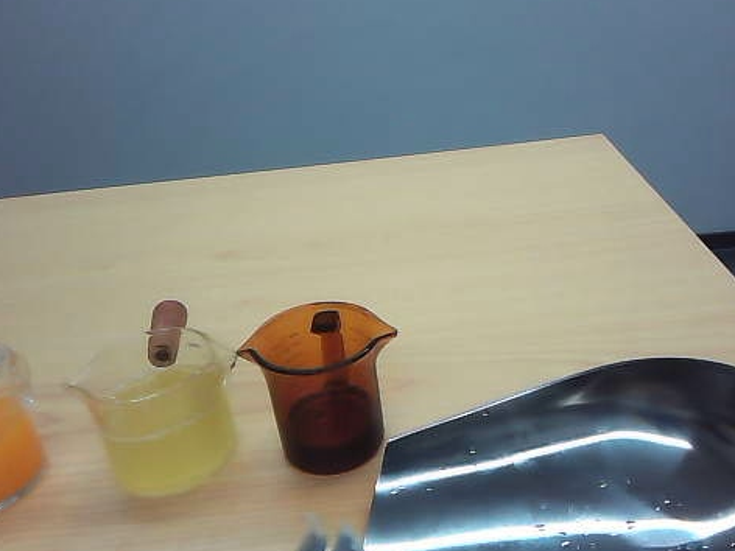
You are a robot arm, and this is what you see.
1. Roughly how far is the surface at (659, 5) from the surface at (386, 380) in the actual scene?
Roughly 167.5 cm.
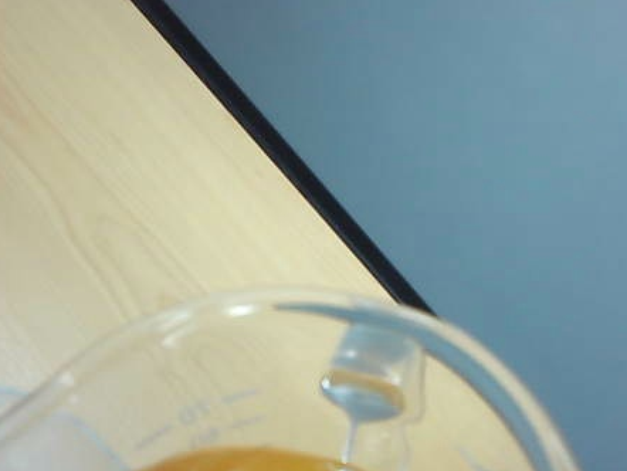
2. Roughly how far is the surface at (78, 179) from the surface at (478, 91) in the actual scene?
Roughly 126.1 cm.
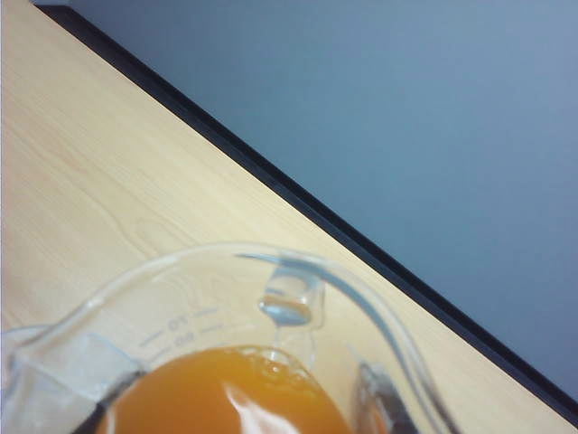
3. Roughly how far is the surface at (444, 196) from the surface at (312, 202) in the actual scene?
Roughly 57.4 cm.
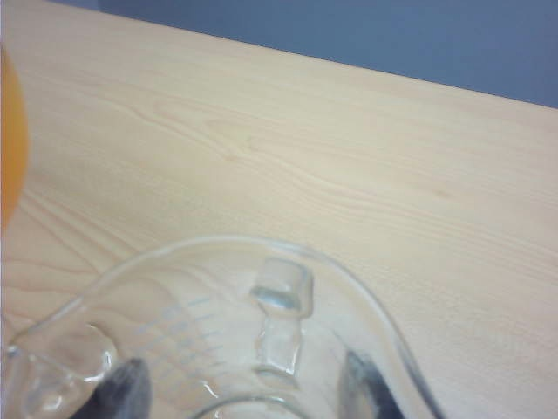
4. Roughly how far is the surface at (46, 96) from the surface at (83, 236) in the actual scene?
Roughly 23.5 cm.
